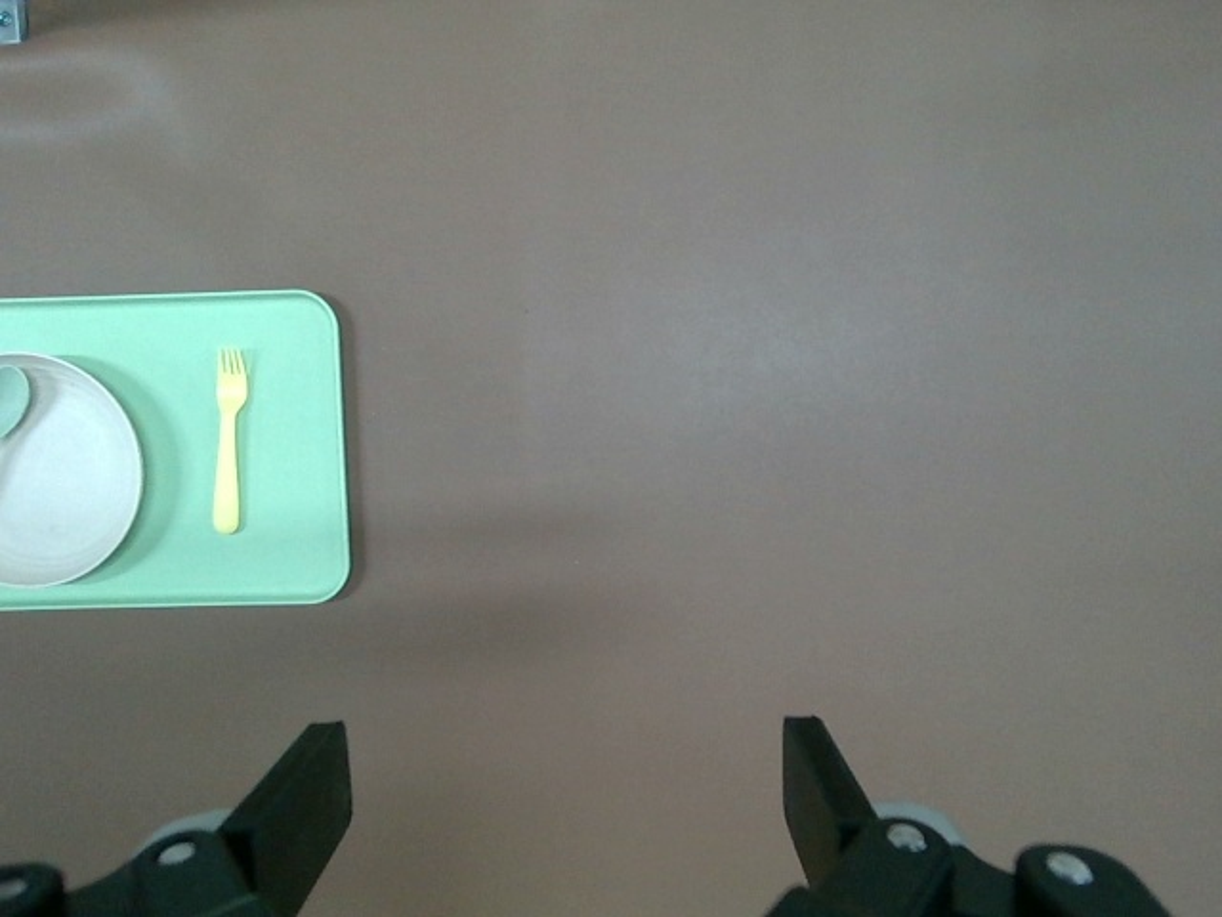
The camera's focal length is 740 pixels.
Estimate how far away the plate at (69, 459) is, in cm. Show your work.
Real size ≈ 18.3 cm
Edge pixels: (71, 365), (71, 579)
Size in the image = 579 - 365 = 214 px
Depth = focal length * real size / size in the image = 740 * 18.3 / 214 = 63.3 cm
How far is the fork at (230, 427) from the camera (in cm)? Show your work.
Real size ≈ 15.8 cm
Edge pixels: (229, 534), (232, 348)
Size in the image = sqrt((232 - 229)^2 + (534 - 348)^2) = 186 px
Depth = focal length * real size / size in the image = 740 * 15.8 / 186 = 62.9 cm
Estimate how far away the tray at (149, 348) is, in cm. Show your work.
Real size ≈ 26.8 cm
Edge pixels: (169, 295), (175, 606)
Size in the image = sqrt((175 - 169)^2 + (606 - 295)^2) = 311 px
Depth = focal length * real size / size in the image = 740 * 26.8 / 311 = 63.8 cm
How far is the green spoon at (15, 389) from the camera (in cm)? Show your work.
Real size ≈ 5.0 cm
Edge pixels: (15, 367), (15, 426)
Size in the image = 426 - 367 = 59 px
Depth = focal length * real size / size in the image = 740 * 5.0 / 59 = 62.7 cm
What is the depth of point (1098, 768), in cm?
63.2
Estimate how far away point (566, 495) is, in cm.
62.9
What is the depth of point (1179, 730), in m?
0.63
